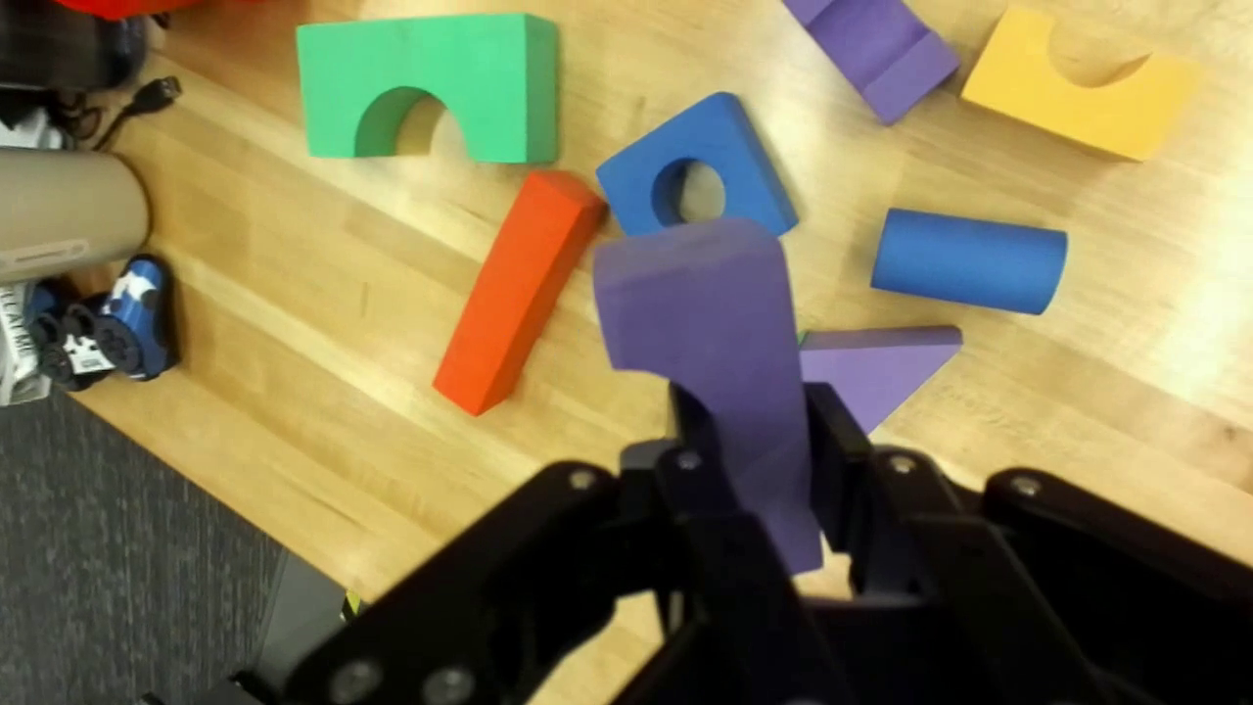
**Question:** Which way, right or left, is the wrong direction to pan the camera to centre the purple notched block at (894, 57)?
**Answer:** left

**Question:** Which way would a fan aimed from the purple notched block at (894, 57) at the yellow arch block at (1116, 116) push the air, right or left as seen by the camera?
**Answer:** right

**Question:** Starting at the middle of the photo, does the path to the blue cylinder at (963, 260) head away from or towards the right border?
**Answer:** towards

